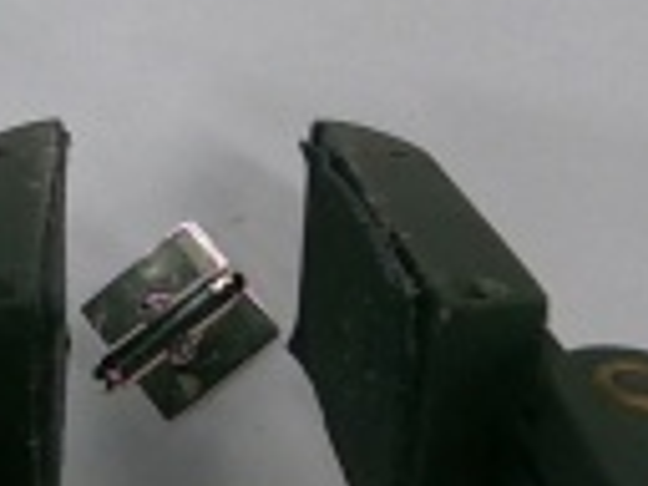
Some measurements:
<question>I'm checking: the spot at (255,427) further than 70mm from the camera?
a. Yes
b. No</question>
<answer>a</answer>
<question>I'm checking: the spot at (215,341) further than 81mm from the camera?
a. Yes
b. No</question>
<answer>a</answer>
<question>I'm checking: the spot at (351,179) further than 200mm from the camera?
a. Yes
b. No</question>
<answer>b</answer>
